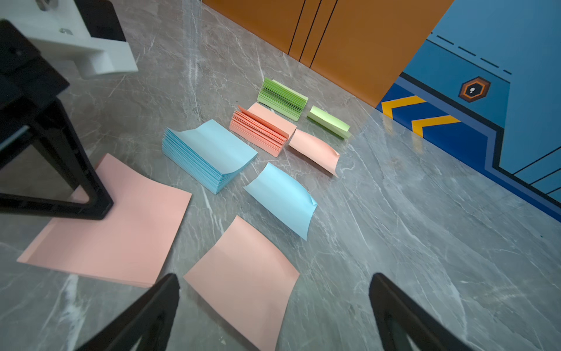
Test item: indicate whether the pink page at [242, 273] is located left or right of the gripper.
It's left for the pink page at [242, 273].
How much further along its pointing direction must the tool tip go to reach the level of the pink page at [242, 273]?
Estimated 0.050 m.
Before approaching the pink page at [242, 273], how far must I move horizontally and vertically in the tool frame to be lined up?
Move the gripper 0.028 m left and 0.059 m down.
